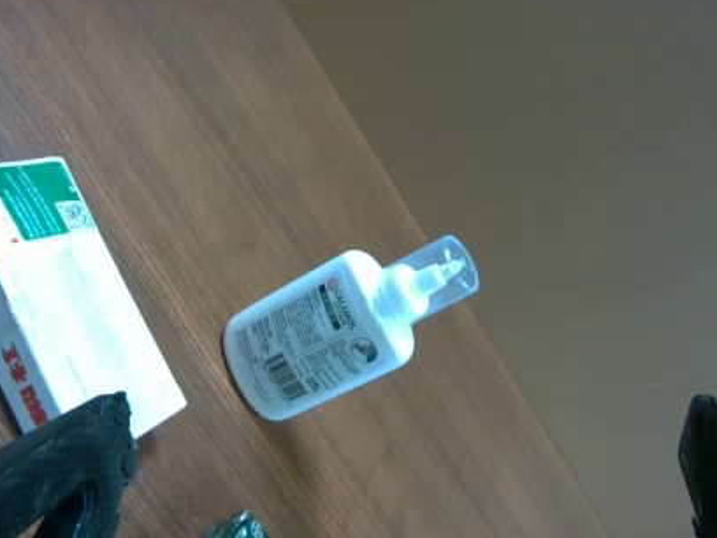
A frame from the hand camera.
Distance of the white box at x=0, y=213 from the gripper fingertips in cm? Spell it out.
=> nineteen centimetres
